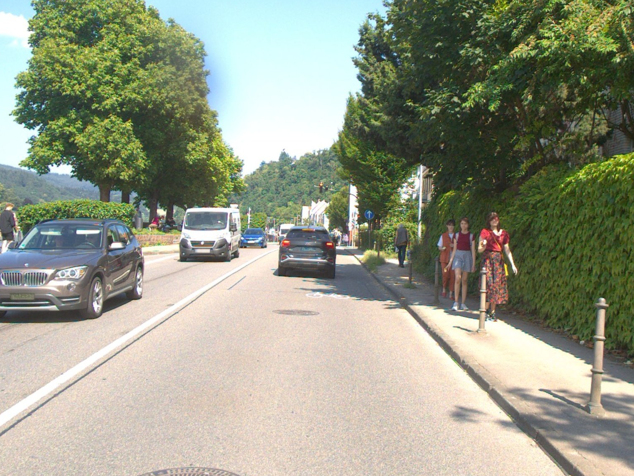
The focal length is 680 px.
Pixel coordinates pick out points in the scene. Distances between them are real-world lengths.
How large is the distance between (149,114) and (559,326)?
39517 mm

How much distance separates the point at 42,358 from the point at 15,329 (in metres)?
2.25

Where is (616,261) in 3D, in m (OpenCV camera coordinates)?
(3.75, 0.28, 8.47)

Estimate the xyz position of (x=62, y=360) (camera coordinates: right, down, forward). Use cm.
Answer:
(-274, 125, 730)

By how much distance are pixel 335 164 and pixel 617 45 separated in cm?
4422

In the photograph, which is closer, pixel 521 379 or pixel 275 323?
pixel 521 379

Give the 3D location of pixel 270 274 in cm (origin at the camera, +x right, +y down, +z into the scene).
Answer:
(-141, 105, 2040)

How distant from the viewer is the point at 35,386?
618 cm

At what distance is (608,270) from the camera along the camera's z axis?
876 centimetres

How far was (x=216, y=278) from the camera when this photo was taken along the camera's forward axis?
18.2 metres

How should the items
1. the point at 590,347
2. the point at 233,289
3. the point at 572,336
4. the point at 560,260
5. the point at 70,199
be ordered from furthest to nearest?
1. the point at 70,199
2. the point at 233,289
3. the point at 560,260
4. the point at 572,336
5. the point at 590,347

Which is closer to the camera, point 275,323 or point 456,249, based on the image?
point 275,323

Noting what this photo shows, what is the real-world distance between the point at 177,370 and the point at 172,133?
4253 centimetres

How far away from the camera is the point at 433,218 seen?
69.4 feet

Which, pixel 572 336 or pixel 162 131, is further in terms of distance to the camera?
pixel 162 131

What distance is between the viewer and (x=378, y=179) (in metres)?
37.5

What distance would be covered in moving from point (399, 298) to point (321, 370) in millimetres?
8051

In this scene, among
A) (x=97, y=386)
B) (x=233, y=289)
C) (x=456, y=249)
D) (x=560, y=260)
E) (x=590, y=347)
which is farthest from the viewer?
(x=233, y=289)

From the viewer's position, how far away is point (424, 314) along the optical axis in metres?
11.5

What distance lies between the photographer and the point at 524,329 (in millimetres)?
9710

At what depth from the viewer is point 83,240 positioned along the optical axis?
13.3 metres

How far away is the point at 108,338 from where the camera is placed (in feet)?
28.4

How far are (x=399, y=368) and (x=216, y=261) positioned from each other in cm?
1960
